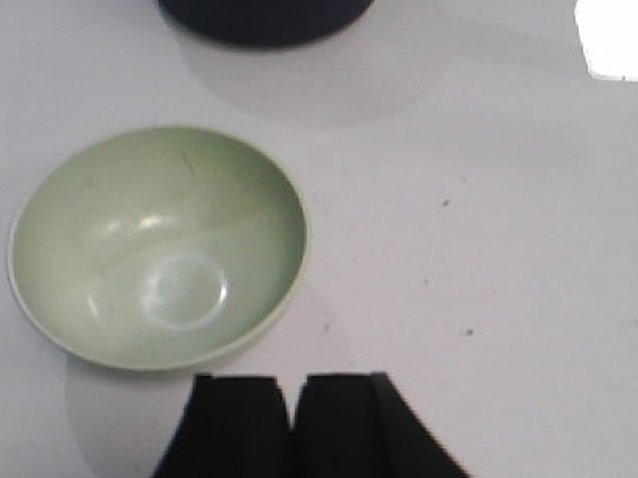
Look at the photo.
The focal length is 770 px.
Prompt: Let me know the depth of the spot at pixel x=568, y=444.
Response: 360 millimeters

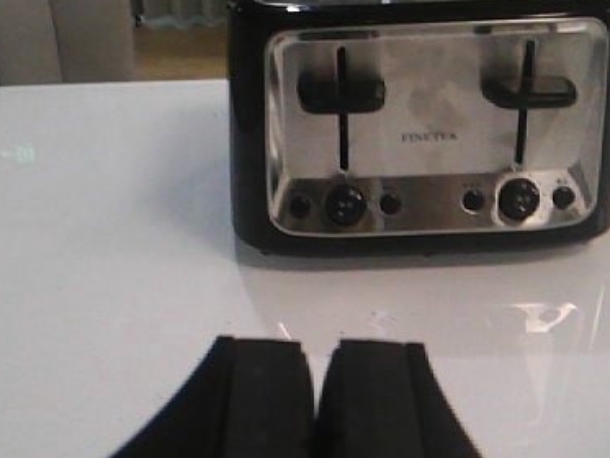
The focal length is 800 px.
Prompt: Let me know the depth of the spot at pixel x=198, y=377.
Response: 105 millimeters

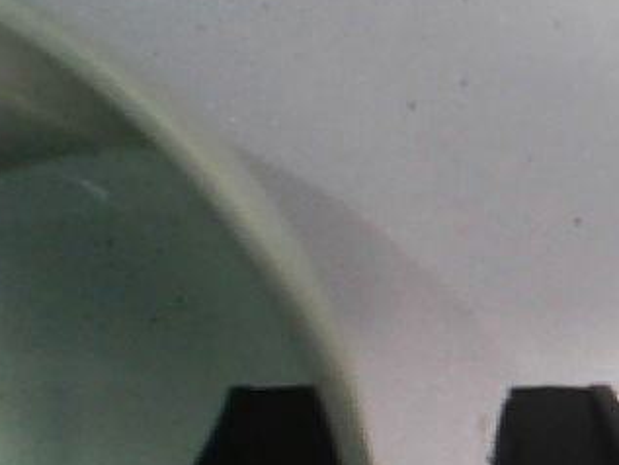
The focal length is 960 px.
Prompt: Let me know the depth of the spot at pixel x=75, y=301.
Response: 163 millimeters

